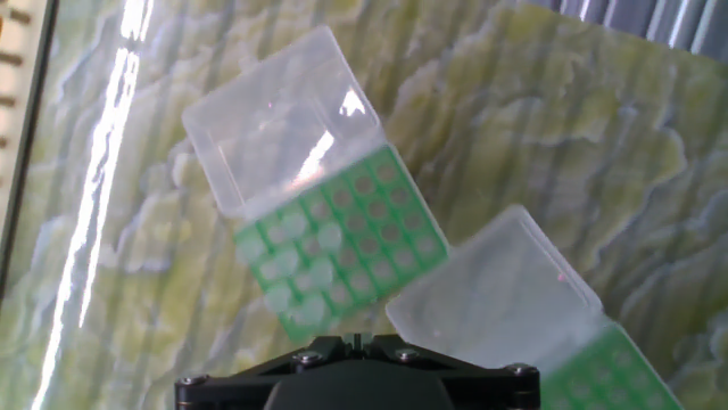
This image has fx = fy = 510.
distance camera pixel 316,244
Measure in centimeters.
33.2
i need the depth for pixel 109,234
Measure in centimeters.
48.5
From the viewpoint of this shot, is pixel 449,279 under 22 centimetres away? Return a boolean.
false
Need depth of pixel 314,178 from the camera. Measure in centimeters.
33.4
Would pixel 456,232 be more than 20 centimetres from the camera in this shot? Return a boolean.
true
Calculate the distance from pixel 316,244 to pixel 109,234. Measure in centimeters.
25.9
